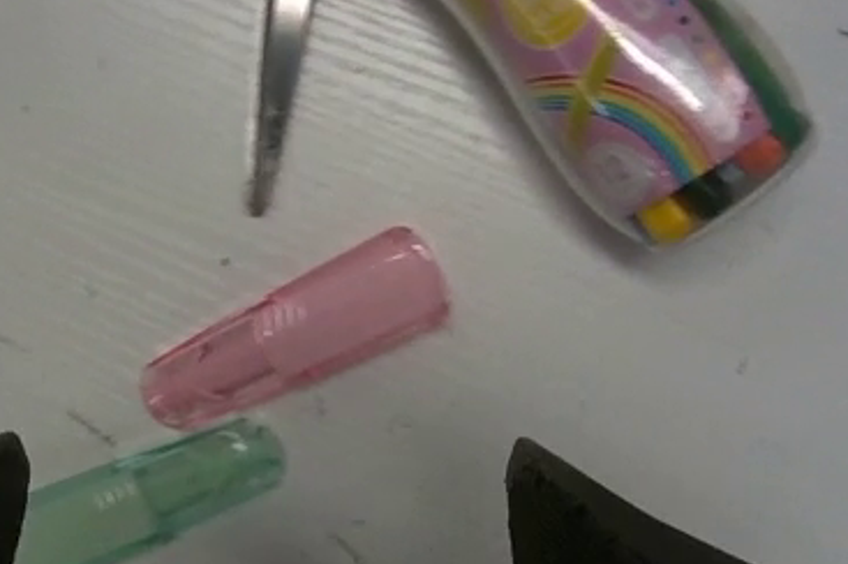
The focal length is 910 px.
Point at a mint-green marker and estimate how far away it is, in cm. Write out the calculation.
Location: (98, 518)
Edges: (128, 458), (159, 543)
Span in the image = √((159 - 128)² + (543 - 458)²) = 90 px
Actual span ≈ 2.5 cm
Distance = focal length × actual span / span in the image = 910 × 2.5 / 90 = 25.3 cm
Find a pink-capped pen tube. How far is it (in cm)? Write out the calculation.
Location: (370, 299)
Edges: (148, 404), (438, 266)
Span in the image = √((438 - 148)² + (404 - 266)²) = 321 px
Actual span ≈ 8.6 cm
Distance = focal length × actual span / span in the image = 910 × 8.6 / 321 = 24.4 cm
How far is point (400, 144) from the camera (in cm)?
23.2
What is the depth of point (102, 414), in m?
0.254
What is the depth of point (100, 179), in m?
0.244
